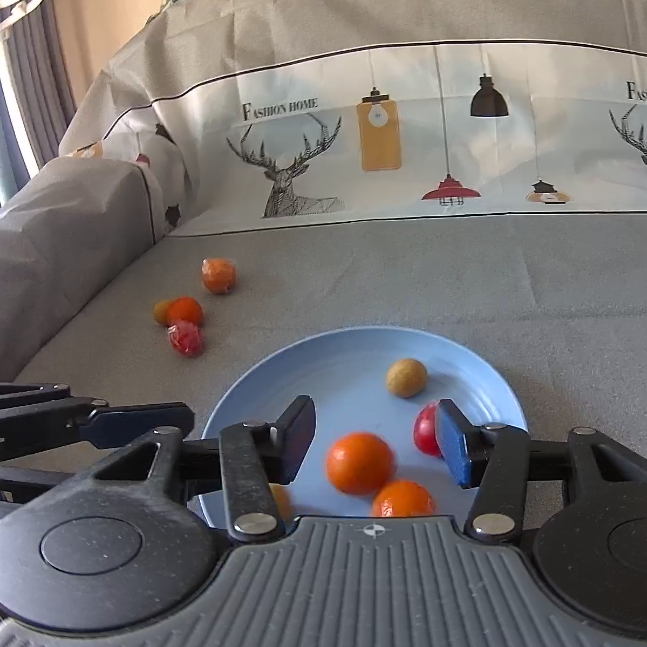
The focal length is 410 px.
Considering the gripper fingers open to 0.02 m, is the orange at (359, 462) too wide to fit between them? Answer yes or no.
Yes
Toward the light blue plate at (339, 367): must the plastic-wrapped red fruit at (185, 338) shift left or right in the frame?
Right
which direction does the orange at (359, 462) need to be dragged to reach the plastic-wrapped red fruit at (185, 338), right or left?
Left
